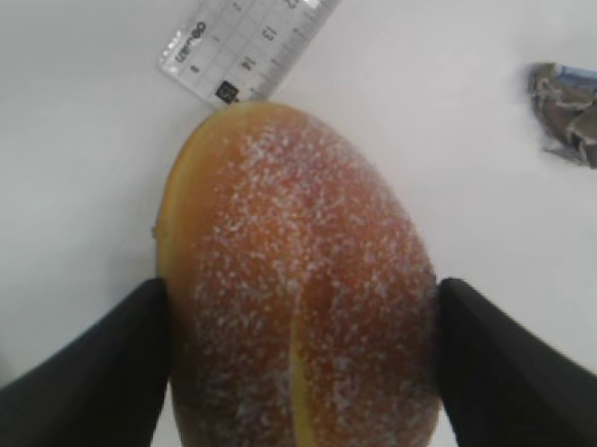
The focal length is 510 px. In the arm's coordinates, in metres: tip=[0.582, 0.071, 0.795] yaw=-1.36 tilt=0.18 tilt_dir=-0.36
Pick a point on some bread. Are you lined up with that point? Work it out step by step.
Bread: at (294, 266)
Spot straight below the gripper: (303, 315)
Offset right in the picture ≈ -0.005 m
Offset up in the picture ≈ 0.020 m
Picture right, in the arm's axes = (cos(yaw), sin(yaw)) = (cos(-1.36), sin(-1.36)) = (0.209, -0.978)
Picture up, in the arm's axes = (-sin(yaw), cos(yaw)) = (0.978, 0.209)
Move = offset right × picture right + offset up × picture up = -0.005 × (0.209, -0.978) + 0.020 × (0.978, 0.209) = (0.019, 0.009) m
New position = tip + move = (0.582, 0.071) + (0.019, 0.009) = (0.601, 0.080) m
Length of the move = √(0.019² + 0.009²) = 0.021 m
Lined up (within 0.02 m)? 0.021 ≥ 0.02, so no
